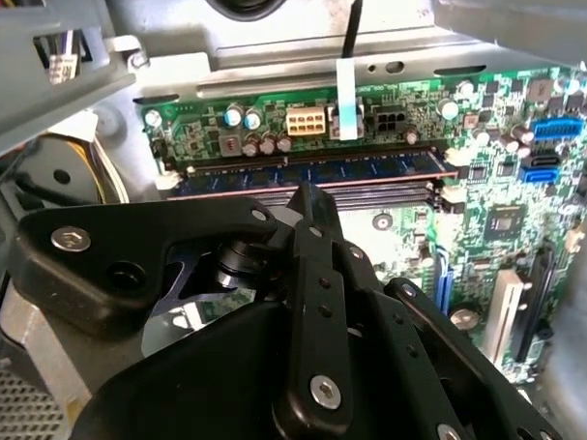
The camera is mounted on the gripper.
What's the distance from my viewpoint to the ram at (309, 167)? No need to be exact. Say it as you would aloud. -> Nineteen centimetres.
Say the depth of pixel (139, 79). No need to be exact. Say it as you would aloud. -> Nineteen centimetres.
Guess how far pixel (463, 434) is from the lens. No need to be exact. Say it as you would aloud. -> Seven centimetres.
I want to know how far the ram at (309, 167) is from pixel (172, 161). No need to be exact. Say it as you would aloud. -> Seven centimetres.
